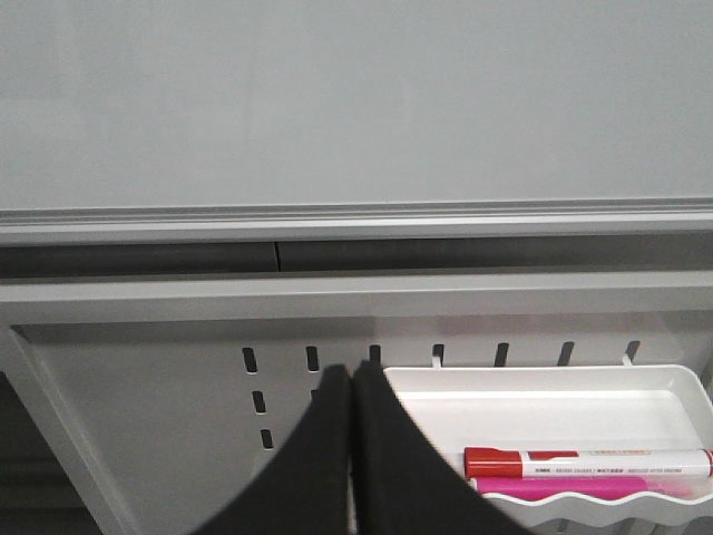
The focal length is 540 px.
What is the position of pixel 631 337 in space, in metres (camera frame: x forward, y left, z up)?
(0.367, -0.180, -0.054)

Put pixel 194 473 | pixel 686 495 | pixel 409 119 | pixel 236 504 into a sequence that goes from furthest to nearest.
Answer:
1. pixel 194 473
2. pixel 686 495
3. pixel 409 119
4. pixel 236 504

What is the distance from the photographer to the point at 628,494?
0.306m

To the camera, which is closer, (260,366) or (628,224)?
(628,224)

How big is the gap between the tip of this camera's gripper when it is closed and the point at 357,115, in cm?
18.4

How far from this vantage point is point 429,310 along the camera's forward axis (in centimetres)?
34.3

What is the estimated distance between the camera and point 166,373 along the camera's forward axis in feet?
1.265

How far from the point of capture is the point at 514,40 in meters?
0.259

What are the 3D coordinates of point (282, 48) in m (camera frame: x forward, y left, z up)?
(0.256, 0.037, 0.097)

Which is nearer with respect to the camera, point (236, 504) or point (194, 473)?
point (236, 504)

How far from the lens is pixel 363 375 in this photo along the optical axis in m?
0.106

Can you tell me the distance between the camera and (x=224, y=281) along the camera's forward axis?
33.1cm

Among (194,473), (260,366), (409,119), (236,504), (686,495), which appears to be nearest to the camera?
(236,504)

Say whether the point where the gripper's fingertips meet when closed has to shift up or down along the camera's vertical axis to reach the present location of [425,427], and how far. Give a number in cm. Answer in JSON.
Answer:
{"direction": "down", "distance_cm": 7.2}

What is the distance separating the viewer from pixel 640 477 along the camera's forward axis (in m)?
0.313

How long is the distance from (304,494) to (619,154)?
0.272 meters

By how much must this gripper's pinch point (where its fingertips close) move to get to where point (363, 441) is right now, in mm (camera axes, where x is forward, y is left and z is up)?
(-32, 0, 3)

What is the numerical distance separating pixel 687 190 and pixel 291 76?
22.0 centimetres

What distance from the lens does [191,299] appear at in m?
0.323

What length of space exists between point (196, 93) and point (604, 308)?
0.271m

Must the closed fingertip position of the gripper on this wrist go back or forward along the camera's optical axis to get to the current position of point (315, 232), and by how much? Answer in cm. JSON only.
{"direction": "forward", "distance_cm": 18.5}

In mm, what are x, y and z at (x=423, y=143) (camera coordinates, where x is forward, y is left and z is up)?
(282, -33, 58)

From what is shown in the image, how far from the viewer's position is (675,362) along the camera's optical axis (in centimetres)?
38.4

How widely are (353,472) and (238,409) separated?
0.348 metres

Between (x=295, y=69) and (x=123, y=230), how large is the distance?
12.7 cm

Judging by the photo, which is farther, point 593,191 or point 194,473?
point 194,473

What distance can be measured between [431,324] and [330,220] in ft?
0.354
